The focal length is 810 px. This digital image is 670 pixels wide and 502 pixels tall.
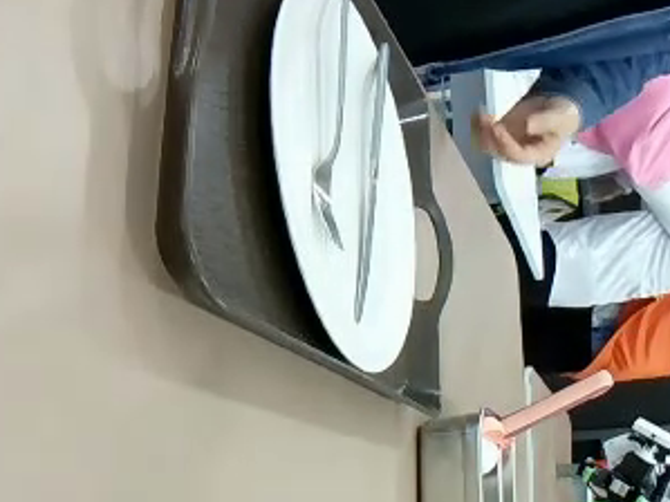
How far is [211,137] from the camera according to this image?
380 mm

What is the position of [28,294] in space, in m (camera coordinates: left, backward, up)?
(0.101, -0.256, -0.014)

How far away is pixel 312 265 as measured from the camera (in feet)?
1.46

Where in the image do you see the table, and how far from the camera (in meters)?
(59, 384), 0.263 meters

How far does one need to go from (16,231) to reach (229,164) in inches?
6.01

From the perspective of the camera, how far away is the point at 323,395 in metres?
0.48

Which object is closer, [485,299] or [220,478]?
[220,478]

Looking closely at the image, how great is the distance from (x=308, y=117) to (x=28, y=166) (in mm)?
214

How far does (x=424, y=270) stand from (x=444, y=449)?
0.16 m

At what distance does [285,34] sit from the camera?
1.407 feet

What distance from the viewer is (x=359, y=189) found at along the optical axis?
53.9 centimetres

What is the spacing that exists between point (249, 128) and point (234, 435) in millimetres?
157

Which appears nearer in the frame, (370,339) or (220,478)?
(220,478)

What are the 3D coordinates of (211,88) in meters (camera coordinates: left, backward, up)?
(0.059, -0.383, 0.078)

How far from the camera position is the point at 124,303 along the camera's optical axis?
307mm

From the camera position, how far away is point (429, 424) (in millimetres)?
666

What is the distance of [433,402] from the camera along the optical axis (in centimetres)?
66.0

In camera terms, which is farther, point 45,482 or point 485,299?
point 485,299
